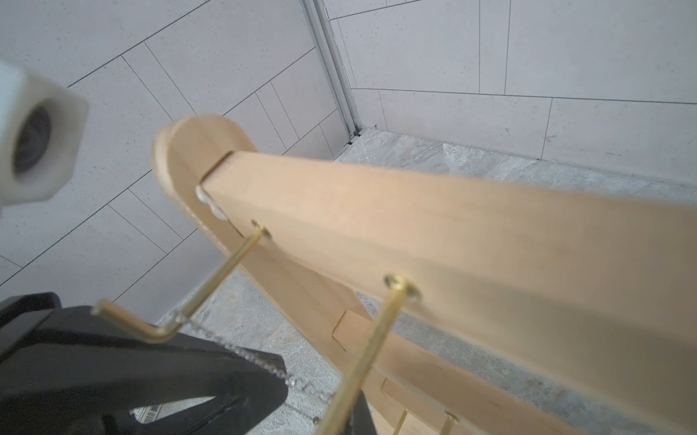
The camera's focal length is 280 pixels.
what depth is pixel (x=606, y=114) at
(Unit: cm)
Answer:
35.0
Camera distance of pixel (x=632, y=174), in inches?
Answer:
13.9
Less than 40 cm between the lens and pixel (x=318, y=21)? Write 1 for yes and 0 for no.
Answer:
0
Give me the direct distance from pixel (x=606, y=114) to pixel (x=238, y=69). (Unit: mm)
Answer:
551
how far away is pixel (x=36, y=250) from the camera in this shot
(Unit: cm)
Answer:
40.9
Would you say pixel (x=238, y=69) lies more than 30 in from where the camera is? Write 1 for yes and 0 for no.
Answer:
0
